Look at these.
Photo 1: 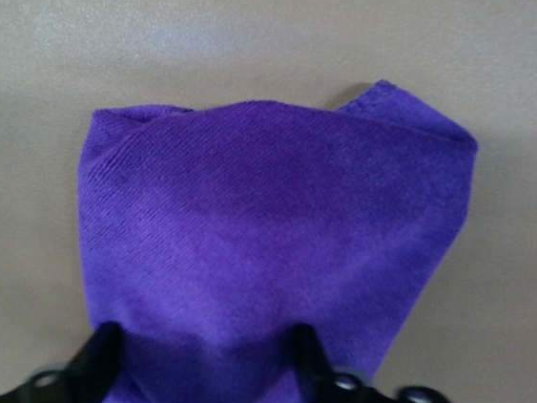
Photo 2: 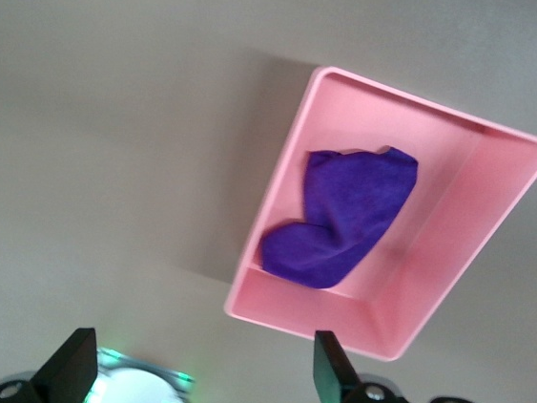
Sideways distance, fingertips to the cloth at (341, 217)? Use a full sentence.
The side-to-side move that centers the gripper on the cloth at (341, 217) is 5.9 in to the right.
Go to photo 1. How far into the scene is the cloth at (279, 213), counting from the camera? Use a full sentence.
The camera sees the cloth at (279, 213) at a depth of 4.8 in.
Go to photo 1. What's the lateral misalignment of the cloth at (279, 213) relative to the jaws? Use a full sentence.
The arm's lateral step to align the jaws with the cloth at (279, 213) is 1.0 in to the right.
